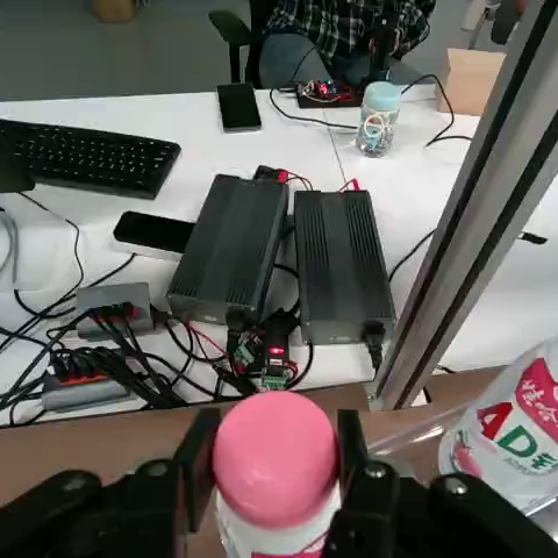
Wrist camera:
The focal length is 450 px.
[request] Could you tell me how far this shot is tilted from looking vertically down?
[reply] about 37 deg
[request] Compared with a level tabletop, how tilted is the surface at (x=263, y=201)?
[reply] about 0 deg
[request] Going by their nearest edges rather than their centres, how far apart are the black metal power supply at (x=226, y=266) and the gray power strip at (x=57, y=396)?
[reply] about 4.4 inches
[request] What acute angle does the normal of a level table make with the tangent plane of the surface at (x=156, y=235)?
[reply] about 88 deg
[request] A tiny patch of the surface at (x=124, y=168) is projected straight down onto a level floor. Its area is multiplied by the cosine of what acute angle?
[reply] about 2 deg
